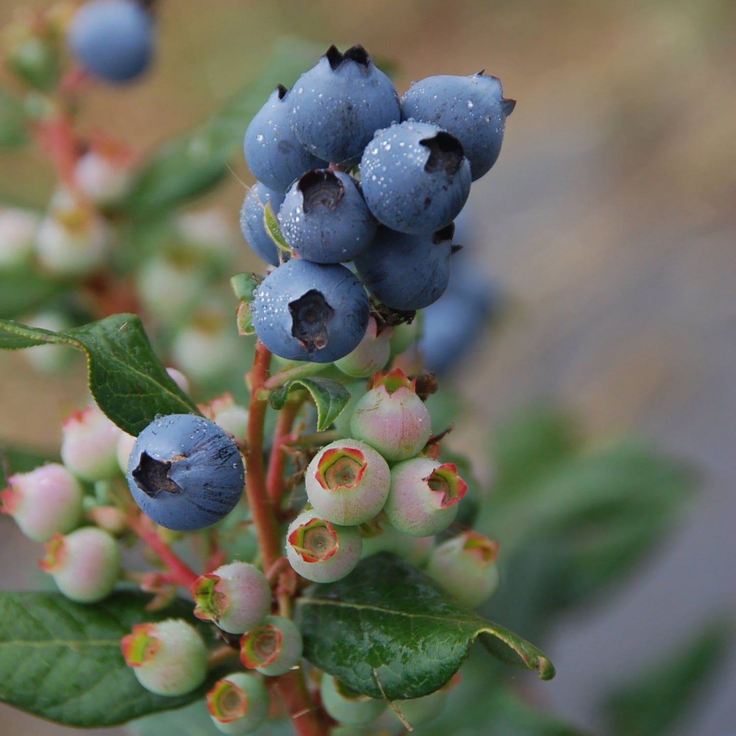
What width must the gripper clear to close on the red stem seen at (256, 464)? (Unit: inches)
=> approximately 0.1 in
What distance is the dew-covered blueberry seen at (342, 105) from the camera at? (Unit: inches)
=> approximately 6.7 in
Tell me the distance from the viewpoint to the pink-tipped unripe berry seen at (392, 417). (Unit: inches)
=> approximately 7.2 in
Please report the distance between the lens and the red stem seen at (256, 464). (Unit: inches)
=> approximately 7.7 in
Tell me the width of the pink-tipped unripe berry seen at (392, 417) in the real world. (Unit: inches)
=> approximately 0.4 in
Tell me how wide the dew-covered blueberry seen at (342, 105) is. (Unit: inches)
=> approximately 0.5 in
how wide is the green leaf seen at (399, 632), more than 2 in?
=> no
